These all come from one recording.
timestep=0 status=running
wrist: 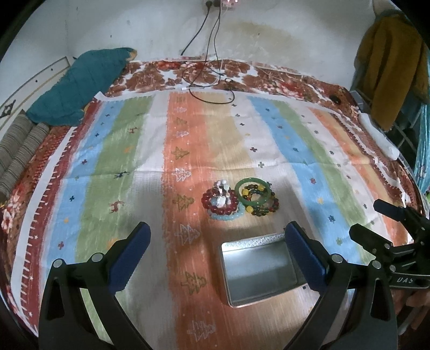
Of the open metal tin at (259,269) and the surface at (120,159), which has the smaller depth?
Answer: The open metal tin at (259,269)
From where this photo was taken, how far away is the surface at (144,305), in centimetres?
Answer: 17.5 centimeters
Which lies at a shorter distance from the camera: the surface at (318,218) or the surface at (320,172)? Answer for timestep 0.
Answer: The surface at (318,218)
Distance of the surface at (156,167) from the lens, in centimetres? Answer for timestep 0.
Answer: 34.3 centimeters
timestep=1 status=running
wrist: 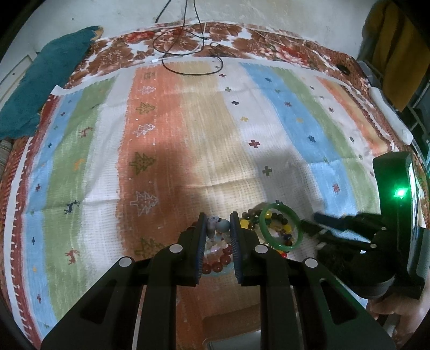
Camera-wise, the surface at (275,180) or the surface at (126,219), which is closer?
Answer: The surface at (126,219)
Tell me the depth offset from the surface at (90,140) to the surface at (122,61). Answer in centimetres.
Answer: 14.7 centimeters
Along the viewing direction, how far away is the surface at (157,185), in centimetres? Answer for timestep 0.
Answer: 31.5 centimeters
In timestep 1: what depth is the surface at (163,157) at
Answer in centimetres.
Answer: 24.6 centimeters
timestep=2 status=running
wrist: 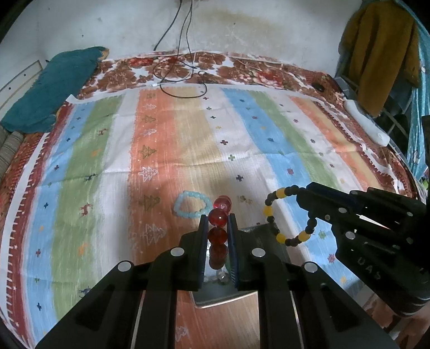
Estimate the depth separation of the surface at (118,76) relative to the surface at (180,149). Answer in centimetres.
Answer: 20.9 centimeters
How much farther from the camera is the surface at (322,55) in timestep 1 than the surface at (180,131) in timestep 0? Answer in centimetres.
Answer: 14.7 centimeters
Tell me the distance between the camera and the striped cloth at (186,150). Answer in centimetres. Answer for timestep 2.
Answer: 39.2 centimeters
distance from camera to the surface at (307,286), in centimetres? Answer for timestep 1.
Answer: 5.0 centimeters
